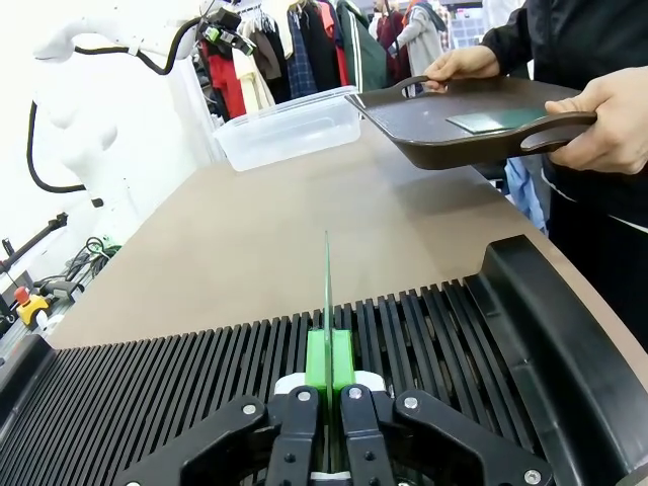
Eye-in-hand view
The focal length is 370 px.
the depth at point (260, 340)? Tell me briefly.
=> Point (260, 340) appears at a camera distance of 25.1 cm.
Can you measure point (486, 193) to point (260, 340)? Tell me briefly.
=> Point (260, 340) lies at a distance from point (486, 193) of about 30.9 cm.
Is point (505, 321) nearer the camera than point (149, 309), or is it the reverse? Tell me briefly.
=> Looking at point (505, 321) and point (149, 309), the camera sits closer to point (505, 321).
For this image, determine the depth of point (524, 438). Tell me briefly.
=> The estimated depth of point (524, 438) from the camera is 13.6 cm.
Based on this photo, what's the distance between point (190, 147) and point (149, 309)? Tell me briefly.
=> Measured point to point, point (190, 147) and point (149, 309) are 175.2 cm apart.
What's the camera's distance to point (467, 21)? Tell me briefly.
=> Point (467, 21) appears at a camera distance of 639.0 cm.
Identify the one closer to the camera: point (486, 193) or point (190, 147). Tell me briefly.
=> In the depth comparison of point (486, 193) and point (190, 147), the closer one is point (486, 193).
